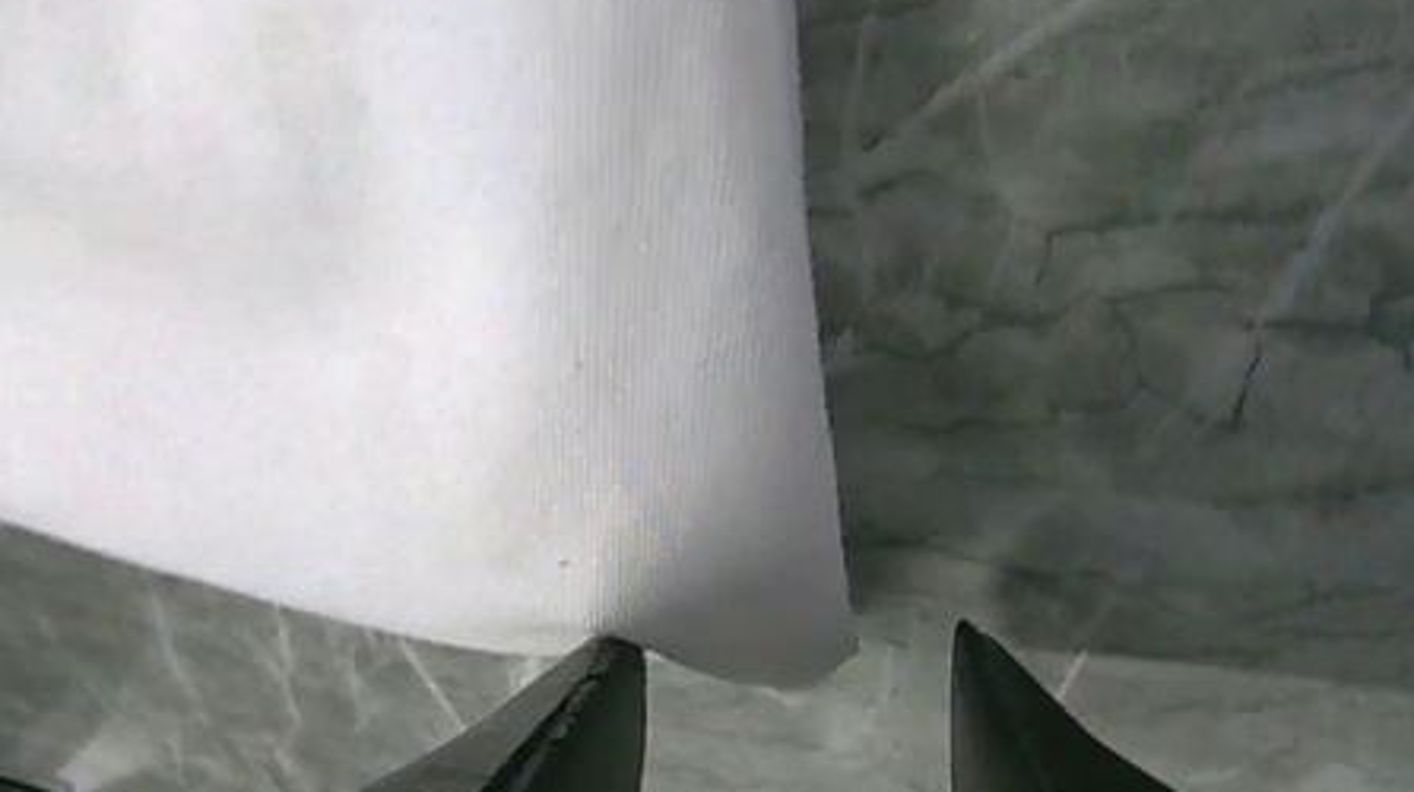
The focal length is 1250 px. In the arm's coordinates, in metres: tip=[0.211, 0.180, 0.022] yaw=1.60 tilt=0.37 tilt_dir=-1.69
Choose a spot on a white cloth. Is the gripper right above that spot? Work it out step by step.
White cloth: at (299, 191)
Where the gripper would land: (800, 642)
Offset right in the picture ≈ -0.039 m
Offset up in the picture ≈ 0.062 m
Picture right, in the arm's axes = (cos(yaw), sin(yaw)) = (cos(1.60), sin(1.60)) = (-0.029, 1.000)
Picture up, in the arm's axes = (-sin(yaw), cos(yaw)) = (-1.000, -0.029)
Move = offset right × picture right + offset up × picture up = -0.039 × (-0.029, 1.000) + 0.062 × (-1.000, -0.029) = (-0.061, -0.041) m
Target = tip + move = (0.211, 0.180) + (-0.061, -0.041) = (0.150, 0.139) m
Length of the move = √((-0.061)² + (-0.041)²) = 0.073 m
Lined up (within 0.02 m)? 0.073 ≥ 0.02, so no
